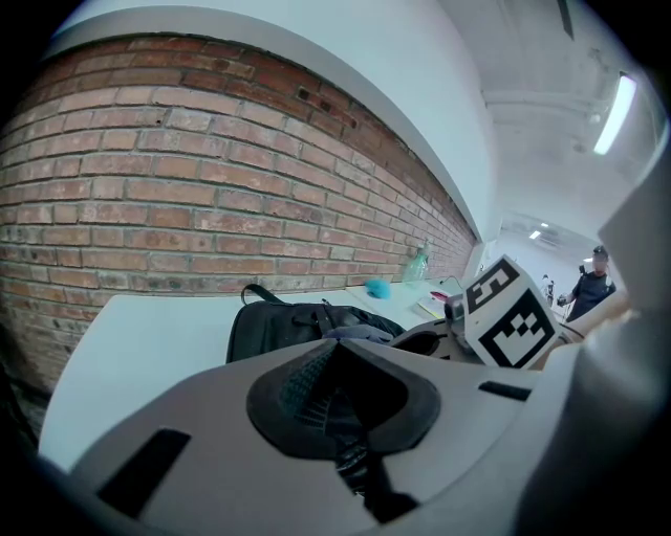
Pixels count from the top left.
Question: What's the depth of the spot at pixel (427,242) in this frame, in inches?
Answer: 32.9in

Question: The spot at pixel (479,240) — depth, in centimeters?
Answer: 202.9cm

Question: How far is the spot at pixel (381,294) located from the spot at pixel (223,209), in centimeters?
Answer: 62.2cm

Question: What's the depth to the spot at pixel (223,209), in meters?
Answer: 0.338m

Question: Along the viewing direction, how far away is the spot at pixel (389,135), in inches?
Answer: 20.8in

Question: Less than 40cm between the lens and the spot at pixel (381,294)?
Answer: no

